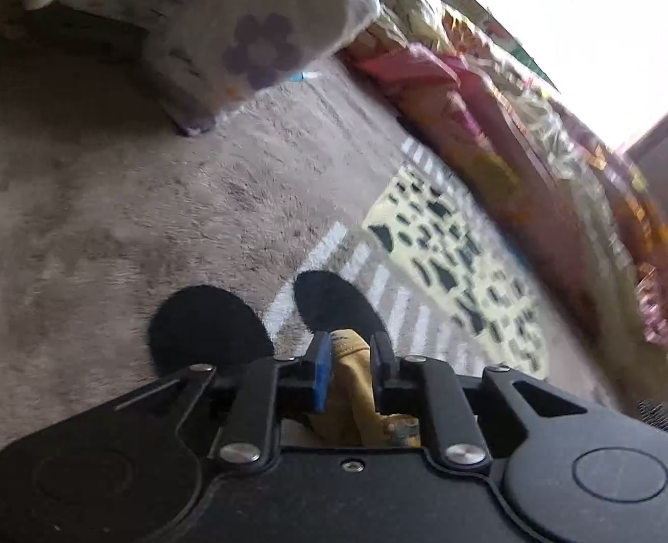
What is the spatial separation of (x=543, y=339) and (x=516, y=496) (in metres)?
0.51

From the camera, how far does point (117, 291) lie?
0.15 m

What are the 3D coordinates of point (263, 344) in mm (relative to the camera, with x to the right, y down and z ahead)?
(-35, 36, 185)

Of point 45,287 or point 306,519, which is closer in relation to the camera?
point 306,519

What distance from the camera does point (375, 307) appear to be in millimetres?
264

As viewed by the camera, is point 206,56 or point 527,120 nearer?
point 206,56

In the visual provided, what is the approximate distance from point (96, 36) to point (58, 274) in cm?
20.2

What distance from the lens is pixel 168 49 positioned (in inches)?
8.35

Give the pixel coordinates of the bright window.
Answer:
[586,22]

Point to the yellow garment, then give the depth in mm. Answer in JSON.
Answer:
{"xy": [349, 385], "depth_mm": 146}

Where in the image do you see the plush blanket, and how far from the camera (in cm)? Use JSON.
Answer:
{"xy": [96, 211], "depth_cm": 15.7}

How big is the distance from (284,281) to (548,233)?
62.2cm

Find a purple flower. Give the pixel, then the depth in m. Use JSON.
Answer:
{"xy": [262, 45], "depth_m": 0.217}

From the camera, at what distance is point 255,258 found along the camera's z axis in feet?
0.71

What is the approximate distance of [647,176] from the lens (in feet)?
4.29

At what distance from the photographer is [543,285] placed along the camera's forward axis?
2.142 feet

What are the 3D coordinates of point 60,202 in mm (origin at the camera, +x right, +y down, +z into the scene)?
(-131, -31, 144)

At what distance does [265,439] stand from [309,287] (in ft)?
0.56

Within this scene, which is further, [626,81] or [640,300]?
[626,81]

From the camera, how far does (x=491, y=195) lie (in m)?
0.66

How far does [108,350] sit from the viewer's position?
0.13 metres
